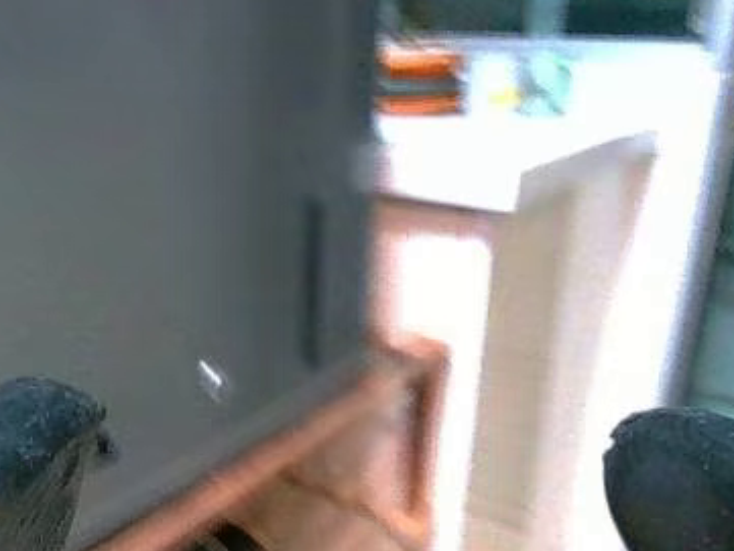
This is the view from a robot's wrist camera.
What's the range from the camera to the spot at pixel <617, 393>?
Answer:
About 120.5 cm.
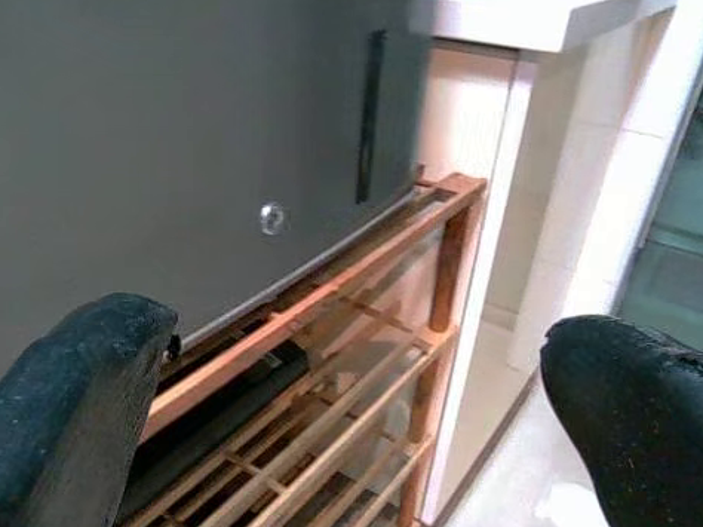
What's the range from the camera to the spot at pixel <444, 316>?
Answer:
About 68.7 cm.
